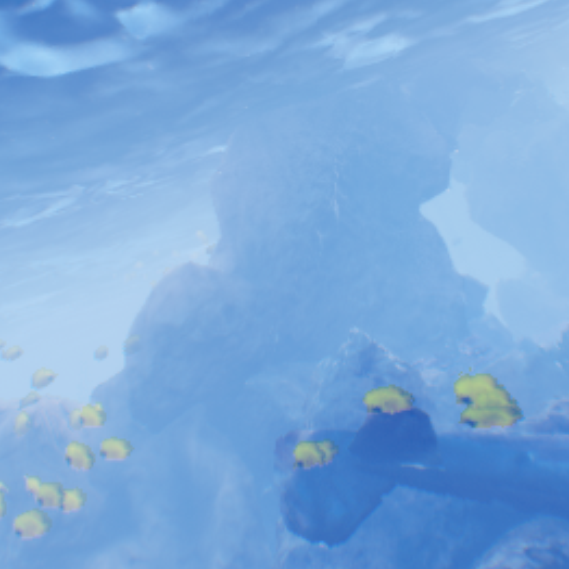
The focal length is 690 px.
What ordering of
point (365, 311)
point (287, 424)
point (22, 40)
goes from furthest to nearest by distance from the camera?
point (365, 311) → point (287, 424) → point (22, 40)

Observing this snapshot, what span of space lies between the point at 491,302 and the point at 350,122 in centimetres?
3365

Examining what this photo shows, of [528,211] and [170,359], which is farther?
[528,211]

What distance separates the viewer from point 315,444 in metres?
9.41

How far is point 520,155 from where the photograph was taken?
35.1 metres

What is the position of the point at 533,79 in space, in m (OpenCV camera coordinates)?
(12.87, -10.58, 33.69)

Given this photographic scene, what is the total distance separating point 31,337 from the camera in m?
74.4

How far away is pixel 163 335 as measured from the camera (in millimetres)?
20130

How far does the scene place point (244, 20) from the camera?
15.3 meters

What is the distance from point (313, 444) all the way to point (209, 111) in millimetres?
14309

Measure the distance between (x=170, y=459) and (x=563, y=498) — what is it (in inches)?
446

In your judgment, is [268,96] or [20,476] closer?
[20,476]

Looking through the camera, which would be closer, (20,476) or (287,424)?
(20,476)

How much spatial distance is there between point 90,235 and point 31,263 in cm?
366

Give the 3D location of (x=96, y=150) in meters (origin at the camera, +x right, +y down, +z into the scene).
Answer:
(-5.67, -4.19, 21.19)

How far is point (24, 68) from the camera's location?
14.0 meters

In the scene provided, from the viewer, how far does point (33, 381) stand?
19303mm

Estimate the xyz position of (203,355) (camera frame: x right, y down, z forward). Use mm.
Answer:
(-2182, 1730, 20354)

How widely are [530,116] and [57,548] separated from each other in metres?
26.7

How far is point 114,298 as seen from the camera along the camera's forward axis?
67.8 m

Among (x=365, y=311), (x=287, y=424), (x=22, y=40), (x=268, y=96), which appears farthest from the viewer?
(x=365, y=311)

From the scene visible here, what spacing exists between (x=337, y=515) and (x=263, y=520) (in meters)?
9.81

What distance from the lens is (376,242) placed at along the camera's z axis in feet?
81.8
